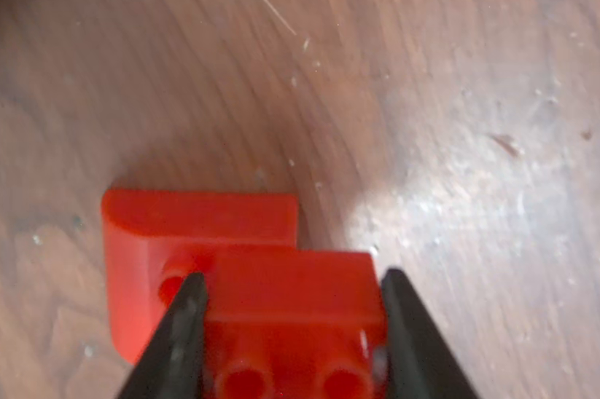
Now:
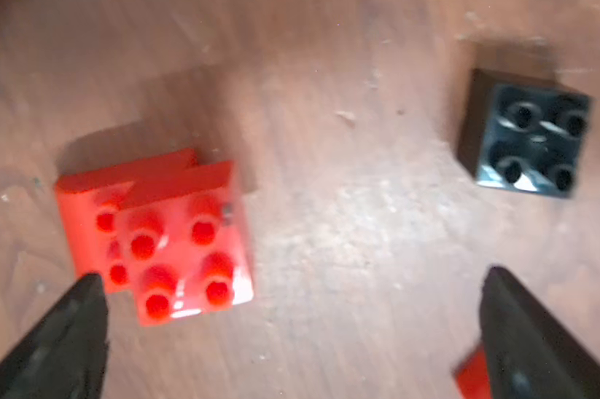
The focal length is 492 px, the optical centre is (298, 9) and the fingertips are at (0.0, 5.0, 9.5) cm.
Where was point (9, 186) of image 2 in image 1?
[40, 224]
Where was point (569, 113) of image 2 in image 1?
out of view
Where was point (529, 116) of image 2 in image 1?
out of view
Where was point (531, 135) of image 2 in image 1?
out of view
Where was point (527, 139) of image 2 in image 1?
out of view
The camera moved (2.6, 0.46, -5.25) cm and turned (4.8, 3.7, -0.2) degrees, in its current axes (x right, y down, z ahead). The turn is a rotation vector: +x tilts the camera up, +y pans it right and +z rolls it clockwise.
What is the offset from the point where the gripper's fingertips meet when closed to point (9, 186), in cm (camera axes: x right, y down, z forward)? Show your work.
In image 1: (40, 224)
Lens distortion: small
Corrected for the turn = (40, 224) rotated by (-4.8, -3.7, 0.2) degrees = (-15, 284)
Disparity in y = 284 − 186 = 98 px
Pixels from centre = 284 − 9 = 275 px
Depth = (focal length × move down − pixels from centre × move ahead) / disparity = (492 × 0.46 − 275 × (-5.25)) / 98 = (226.32 − (-1443.75)) / 98 = 1670.07 / 98 = 17.0 cm
Right of the camera ≈ -10.0 cm
Down from the camera ≈ 5.7 cm
Offset = (right, down, depth) − fingertips = (-10.0, 5.7, 17.0) − (0.0, 5.0, 9.5) = (-10.0, 0.7, 7.5) cm
Would closing now pinch that exact spot? no
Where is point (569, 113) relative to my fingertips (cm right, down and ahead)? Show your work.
In image 1: out of view, so can't triangulate
Depth by eye ≈ 14.8 cm
Right of the camera ≈ 8.2 cm
Down from the camera ≈ 2.9 cm
Offset = (right, down, depth) − fingertips = (8.2, 2.9, 14.8) − (0.0, 5.0, 9.5) = (8.2, -2.1, 5.3) cm
Would closing now pinch that exact spot? no
